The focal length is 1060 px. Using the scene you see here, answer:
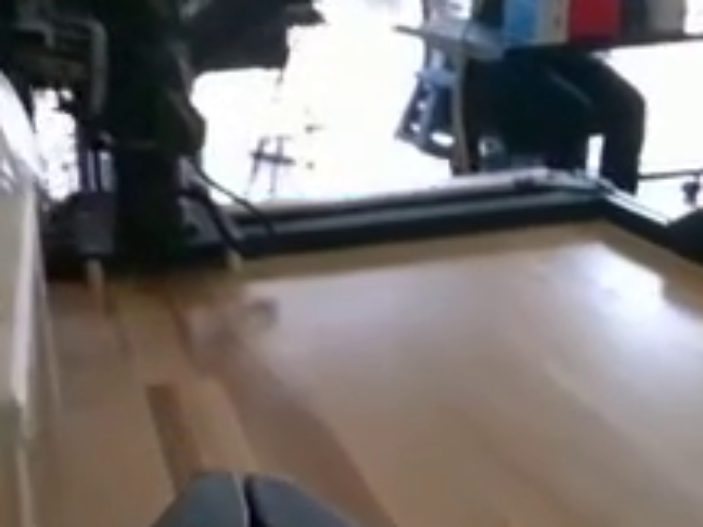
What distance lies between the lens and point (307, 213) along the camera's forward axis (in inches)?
35.24

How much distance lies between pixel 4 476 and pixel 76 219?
0.362 meters

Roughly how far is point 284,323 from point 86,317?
0.464 feet

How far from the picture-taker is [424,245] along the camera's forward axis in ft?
2.807

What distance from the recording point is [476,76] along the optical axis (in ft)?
9.307

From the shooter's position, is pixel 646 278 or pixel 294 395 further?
pixel 646 278

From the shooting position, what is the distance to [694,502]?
1.568 feet

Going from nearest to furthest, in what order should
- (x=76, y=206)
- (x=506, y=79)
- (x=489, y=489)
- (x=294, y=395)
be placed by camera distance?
(x=489, y=489) < (x=294, y=395) < (x=76, y=206) < (x=506, y=79)

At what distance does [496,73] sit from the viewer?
2864 millimetres

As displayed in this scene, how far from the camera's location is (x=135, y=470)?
0.505m

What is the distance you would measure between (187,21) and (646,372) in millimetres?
425

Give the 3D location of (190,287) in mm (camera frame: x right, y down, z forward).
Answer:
(-118, 18, 765)

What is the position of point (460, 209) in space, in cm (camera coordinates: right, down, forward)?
(8.3, -4.2, 88.6)

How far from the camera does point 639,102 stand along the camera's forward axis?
3.102m

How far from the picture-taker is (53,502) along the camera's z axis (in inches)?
18.63

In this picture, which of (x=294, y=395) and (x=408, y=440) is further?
(x=294, y=395)

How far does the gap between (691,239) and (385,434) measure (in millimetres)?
362

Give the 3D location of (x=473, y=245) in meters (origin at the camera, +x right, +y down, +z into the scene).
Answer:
(0.090, -0.013, 0.852)

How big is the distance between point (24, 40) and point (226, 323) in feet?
0.727

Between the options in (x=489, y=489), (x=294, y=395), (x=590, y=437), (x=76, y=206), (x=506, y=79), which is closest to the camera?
(x=489, y=489)

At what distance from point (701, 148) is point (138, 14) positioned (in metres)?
3.693

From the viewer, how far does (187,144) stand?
2.554 feet
